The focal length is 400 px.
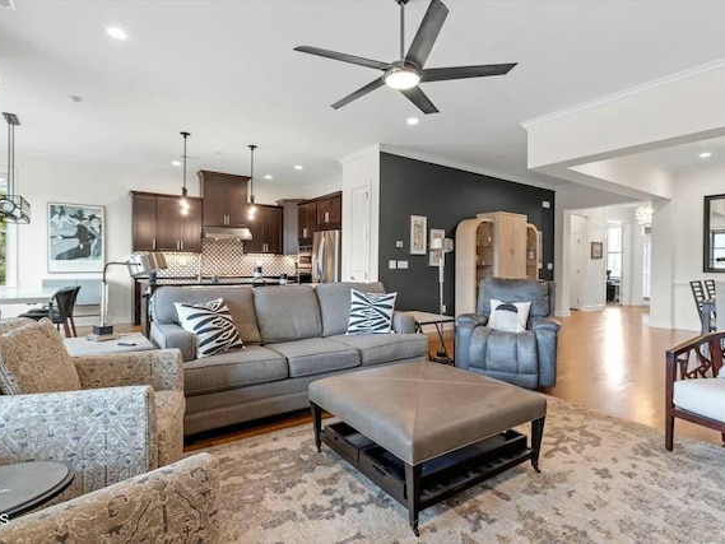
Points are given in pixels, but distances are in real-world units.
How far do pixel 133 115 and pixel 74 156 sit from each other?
2.67 meters

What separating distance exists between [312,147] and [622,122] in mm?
3769

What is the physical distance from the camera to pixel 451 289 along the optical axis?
653cm

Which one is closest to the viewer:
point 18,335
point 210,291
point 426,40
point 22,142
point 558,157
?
point 18,335

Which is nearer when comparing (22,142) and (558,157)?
(558,157)

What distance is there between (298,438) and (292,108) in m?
3.28

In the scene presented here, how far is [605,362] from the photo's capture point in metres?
4.55

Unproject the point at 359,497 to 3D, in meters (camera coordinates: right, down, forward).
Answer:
(-0.01, 1.11, 1.96)

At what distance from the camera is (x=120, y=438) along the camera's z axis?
1398mm

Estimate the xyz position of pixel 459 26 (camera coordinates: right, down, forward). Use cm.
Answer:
(66, -168, 270)

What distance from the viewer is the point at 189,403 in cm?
255

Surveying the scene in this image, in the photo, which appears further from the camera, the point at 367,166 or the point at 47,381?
the point at 367,166

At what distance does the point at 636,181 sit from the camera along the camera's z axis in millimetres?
5954

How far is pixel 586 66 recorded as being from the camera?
3216 mm

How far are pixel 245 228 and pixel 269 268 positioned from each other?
1.36 meters

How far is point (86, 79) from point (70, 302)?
100 inches

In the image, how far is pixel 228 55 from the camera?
10.4 ft

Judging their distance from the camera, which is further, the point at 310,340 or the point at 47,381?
the point at 310,340

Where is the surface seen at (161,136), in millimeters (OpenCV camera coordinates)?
(-2680, -1803, 5383)

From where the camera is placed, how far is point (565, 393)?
3485 millimetres

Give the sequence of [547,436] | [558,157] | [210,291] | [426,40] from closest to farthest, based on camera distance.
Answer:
[426,40]
[547,436]
[210,291]
[558,157]

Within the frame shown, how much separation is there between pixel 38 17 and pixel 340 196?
14.6 feet

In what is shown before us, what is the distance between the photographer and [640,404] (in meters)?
3.19
